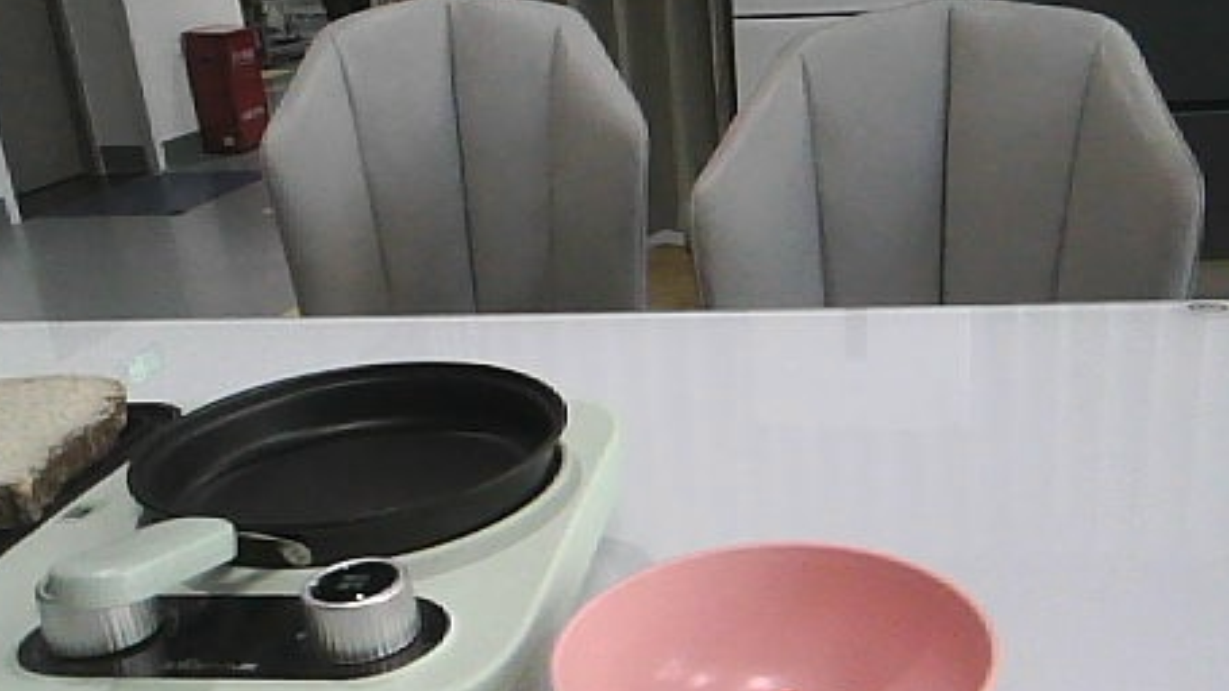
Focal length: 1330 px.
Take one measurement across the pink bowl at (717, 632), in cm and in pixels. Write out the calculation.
Real size ≈ 12.9 cm
Edges: (564, 636), (995, 651)
Size in the image = √((995 − 564)² + (651 − 636)²) = 431 px
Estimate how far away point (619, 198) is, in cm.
170.7
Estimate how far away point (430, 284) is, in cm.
182.7
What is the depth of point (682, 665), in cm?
43.5
